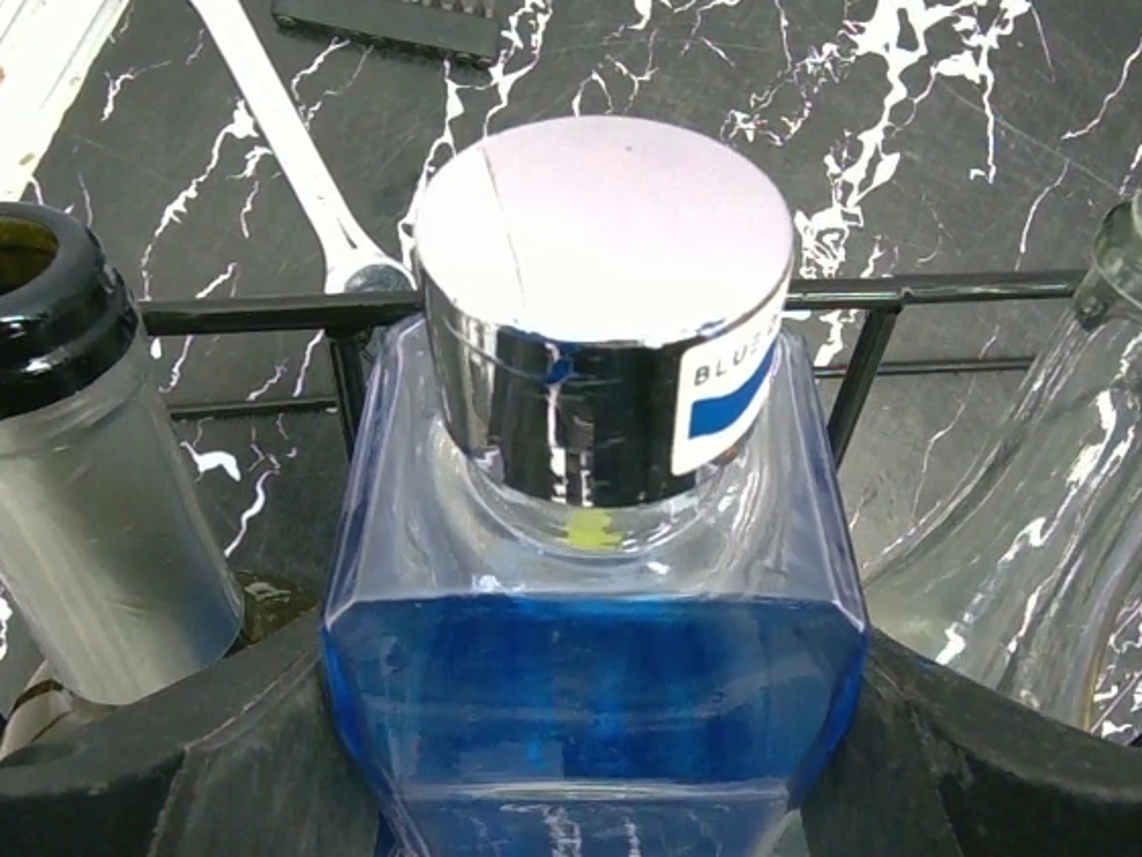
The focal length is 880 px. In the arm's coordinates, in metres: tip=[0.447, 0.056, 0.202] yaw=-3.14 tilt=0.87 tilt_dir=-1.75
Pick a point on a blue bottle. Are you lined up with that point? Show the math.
Blue bottle: at (593, 703)
Going straight down, the gripper lands at: (588, 591)
Gap right in the picture ≈ -0.009 m
Gap up in the picture ≈ -0.006 m
Picture right, in the arm's axes = (cos(yaw), sin(yaw)) = (cos(-3.14), sin(-3.14)) = (-1.000, -0.002)
Picture up, in the arm's axes = (-sin(yaw), cos(yaw)) = (0.002, -1.000)
Move = gap right · picture right + gap up · picture up = -0.009 · (-1.000, -0.002) + (-0.006) · (0.002, -1.000) = (0.009, 0.006) m
Goal = tip + move = (0.447, 0.056) + (0.009, 0.006) = (0.456, 0.062) m
Length of the move = √(0.009² + 0.006²) = 0.011 m
Lined up (within 0.02 m)? 0.011 < 0.02, so yes
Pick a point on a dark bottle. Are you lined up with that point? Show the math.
Dark bottle: at (62, 479)
Going straight down, the gripper lands at: (588, 591)
Gap right in the picture ≈ -0.071 m
Gap up in the picture ≈ 0.019 m
Picture right, in the arm's axes = (cos(yaw), sin(yaw)) = (cos(-3.14), sin(-3.14)) = (-1.000, -0.002)
Picture up, in the arm's axes = (-sin(yaw), cos(yaw)) = (0.002, -1.000)
Move = gap right · picture right + gap up · picture up = -0.071 · (-1.000, -0.002) + 0.019 · (0.002, -1.000) = (0.071, -0.019) m
Goal = tip + move = (0.447, 0.056) + (0.071, -0.019) = (0.518, 0.037) m
Length of the move = √(0.071² + (-0.019)²) = 0.073 m
Lined up (within 0.02 m)? 0.073 ≥ 0.02, so no
